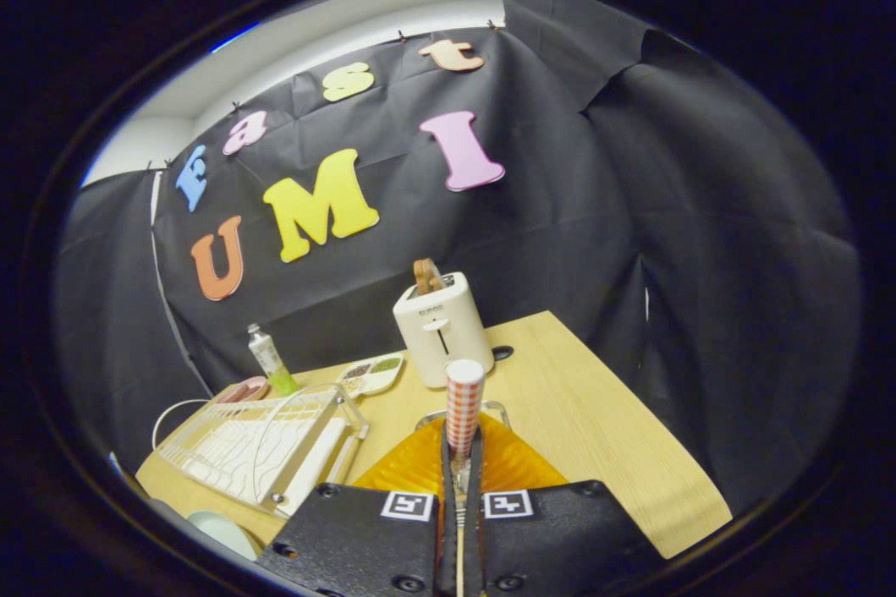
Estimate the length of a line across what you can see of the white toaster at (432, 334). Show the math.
Real span ≈ 12.1 cm
Edge pixels: (405, 344), (480, 318)
Apparent span = sqrt((480 - 405)^2 + (344 - 318)^2) = 79 px
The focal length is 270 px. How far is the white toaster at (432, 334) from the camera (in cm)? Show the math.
Depth = focal length * real span / apparent span = 270 * 12.1 / 79 = 41.4 cm
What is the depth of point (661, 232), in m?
0.532
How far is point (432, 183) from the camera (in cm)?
65.3
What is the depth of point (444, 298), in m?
0.378
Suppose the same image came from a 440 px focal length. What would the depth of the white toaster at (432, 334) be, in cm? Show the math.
Depth = focal length * real span / apparent span = 440 * 12.1 / 79 = 67.4 cm
